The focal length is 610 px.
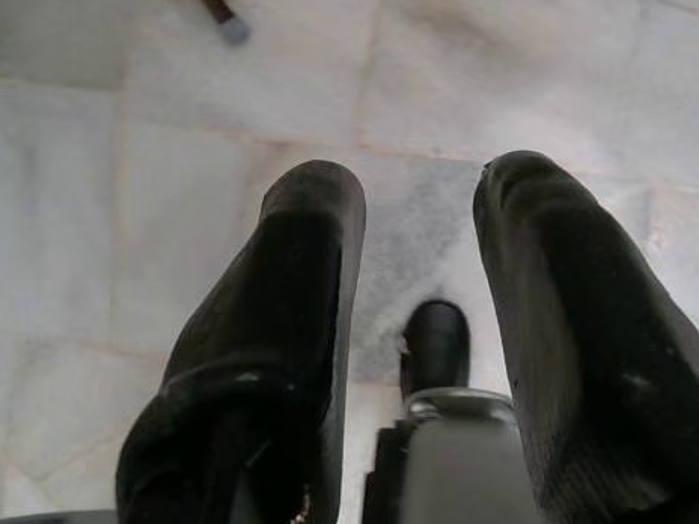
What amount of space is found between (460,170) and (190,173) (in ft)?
0.981

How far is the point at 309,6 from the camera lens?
667 mm

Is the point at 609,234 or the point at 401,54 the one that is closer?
the point at 609,234

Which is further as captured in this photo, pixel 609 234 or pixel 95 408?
pixel 95 408

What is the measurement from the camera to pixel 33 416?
735mm

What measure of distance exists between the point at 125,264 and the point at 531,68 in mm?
497

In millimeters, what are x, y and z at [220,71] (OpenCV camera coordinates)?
(-142, -213, 685)

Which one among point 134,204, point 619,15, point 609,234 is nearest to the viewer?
point 609,234

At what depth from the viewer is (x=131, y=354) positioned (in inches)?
28.09

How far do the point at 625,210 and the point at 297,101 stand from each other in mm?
373

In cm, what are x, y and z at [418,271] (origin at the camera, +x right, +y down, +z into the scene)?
(7.6, 1.0, 65.8)

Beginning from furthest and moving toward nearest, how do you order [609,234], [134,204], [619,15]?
[134,204]
[619,15]
[609,234]

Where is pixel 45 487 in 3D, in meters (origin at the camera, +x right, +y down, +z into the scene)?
(-0.342, 0.255, 0.736)

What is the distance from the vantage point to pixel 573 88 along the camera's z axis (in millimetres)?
624

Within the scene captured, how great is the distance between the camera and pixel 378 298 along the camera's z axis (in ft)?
2.185

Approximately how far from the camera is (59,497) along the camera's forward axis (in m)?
0.732

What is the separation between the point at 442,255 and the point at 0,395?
0.529 metres

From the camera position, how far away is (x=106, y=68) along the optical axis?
715 mm

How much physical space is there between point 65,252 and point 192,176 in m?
0.171

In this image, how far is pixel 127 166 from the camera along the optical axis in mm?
707

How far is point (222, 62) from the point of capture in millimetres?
684

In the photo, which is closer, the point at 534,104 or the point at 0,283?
the point at 534,104

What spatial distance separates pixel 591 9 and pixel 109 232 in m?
0.584
